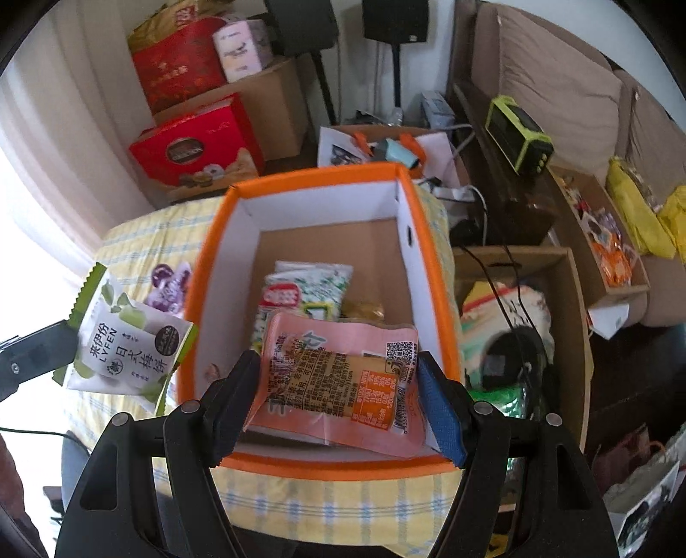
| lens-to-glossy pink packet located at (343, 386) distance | 10.4cm |
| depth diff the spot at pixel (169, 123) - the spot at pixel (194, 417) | 39.0cm |
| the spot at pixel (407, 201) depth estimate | 21.6cm |
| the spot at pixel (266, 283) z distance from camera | 24.3cm |
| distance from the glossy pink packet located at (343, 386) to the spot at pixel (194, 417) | 6.1cm |
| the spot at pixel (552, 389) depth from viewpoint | 28.6cm |
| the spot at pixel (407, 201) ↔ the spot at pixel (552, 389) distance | 37.4cm |
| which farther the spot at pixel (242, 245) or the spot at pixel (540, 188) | The spot at pixel (540, 188) |
